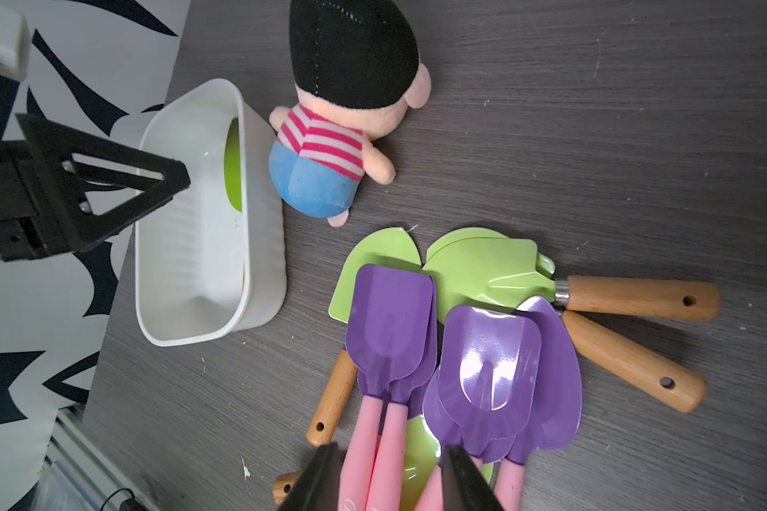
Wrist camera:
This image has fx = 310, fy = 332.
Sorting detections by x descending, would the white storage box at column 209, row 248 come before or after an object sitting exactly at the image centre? After
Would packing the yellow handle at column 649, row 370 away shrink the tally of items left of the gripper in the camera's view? No
